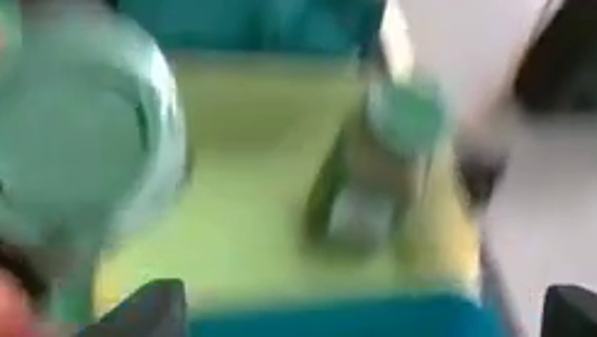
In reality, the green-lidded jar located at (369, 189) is 4.6 cm wide.
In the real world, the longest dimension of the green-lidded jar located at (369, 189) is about 9.5 cm.
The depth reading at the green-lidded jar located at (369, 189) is 37.7 cm.
